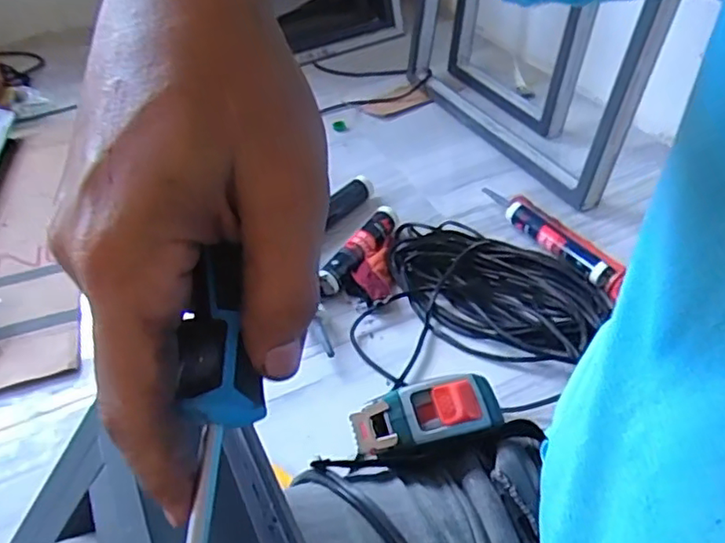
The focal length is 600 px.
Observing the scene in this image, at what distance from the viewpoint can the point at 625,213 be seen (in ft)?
3.663

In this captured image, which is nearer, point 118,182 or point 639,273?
point 118,182

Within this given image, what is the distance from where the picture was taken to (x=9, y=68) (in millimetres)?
1718

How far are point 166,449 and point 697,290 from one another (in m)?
0.187

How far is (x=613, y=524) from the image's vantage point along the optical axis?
0.235m

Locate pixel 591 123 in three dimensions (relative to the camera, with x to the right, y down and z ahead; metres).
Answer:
(0.493, -0.319, 1.290)

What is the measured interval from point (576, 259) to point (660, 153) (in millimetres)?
449

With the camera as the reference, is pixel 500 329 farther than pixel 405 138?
No

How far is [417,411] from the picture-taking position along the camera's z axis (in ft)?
1.137

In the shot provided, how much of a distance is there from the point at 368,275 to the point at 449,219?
0.234m

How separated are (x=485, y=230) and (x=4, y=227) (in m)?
0.922

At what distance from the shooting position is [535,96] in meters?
1.403

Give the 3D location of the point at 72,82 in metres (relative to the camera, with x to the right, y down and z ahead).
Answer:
(-0.794, -0.518, 1.642)

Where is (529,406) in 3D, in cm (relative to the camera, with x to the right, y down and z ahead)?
(22.6, 18.4, 81.4)

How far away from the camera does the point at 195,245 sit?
155 millimetres

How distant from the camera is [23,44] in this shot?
5.682ft

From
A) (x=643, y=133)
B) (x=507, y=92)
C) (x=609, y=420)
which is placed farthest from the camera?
(x=507, y=92)

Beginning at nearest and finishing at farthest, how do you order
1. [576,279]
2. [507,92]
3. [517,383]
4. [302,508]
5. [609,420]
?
[609,420] < [302,508] < [517,383] < [576,279] < [507,92]

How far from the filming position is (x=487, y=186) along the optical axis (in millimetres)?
1174

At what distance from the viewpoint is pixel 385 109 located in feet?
4.699

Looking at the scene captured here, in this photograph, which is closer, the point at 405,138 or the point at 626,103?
the point at 626,103

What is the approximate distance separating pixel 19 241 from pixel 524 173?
0.977 metres

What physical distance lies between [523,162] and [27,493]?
1019 millimetres
